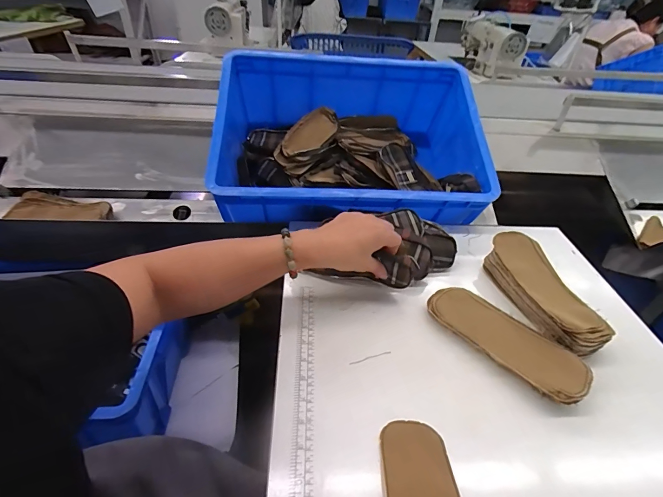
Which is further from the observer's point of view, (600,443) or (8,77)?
(8,77)

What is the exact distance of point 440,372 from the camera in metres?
0.428

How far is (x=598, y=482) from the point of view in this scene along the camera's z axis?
0.345m

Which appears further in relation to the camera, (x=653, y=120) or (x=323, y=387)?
(x=653, y=120)

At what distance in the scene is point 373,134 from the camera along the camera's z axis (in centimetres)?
83.9

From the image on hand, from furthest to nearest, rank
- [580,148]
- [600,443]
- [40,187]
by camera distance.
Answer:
[580,148] → [40,187] → [600,443]

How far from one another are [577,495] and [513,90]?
1305mm

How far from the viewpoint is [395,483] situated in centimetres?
33.1

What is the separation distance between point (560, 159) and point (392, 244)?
2.613ft

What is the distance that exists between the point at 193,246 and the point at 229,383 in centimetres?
47.4

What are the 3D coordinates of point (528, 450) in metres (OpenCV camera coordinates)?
(0.208, 0.214, 0.367)

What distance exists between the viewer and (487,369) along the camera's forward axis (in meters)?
0.430

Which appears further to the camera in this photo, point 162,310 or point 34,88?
point 34,88

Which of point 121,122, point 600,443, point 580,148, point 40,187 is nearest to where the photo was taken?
point 600,443

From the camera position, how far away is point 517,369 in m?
0.418

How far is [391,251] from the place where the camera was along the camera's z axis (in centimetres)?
48.4

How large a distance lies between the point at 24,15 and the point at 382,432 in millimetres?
2695

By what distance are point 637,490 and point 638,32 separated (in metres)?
2.369

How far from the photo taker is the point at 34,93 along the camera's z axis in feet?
2.721

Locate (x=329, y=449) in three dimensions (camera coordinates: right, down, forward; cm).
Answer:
(-0.2, 20.7, 35.6)

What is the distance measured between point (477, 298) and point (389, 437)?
0.792 ft

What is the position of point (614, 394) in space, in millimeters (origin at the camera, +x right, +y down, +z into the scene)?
(345, 178, 423)

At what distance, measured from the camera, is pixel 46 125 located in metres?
0.822
